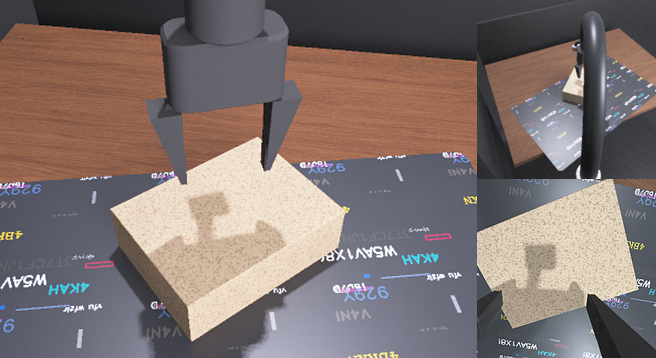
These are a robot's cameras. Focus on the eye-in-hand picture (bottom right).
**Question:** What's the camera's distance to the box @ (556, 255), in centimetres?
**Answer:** about 16.4 centimetres

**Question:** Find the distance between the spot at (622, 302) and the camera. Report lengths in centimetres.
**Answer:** about 26.2 centimetres

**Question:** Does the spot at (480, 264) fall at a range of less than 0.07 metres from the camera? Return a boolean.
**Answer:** false

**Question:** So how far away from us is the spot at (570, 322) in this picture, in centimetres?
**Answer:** about 27.1 centimetres

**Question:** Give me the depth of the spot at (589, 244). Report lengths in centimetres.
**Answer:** about 16.2 centimetres

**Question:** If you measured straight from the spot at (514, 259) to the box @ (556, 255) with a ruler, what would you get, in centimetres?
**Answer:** about 5.4 centimetres

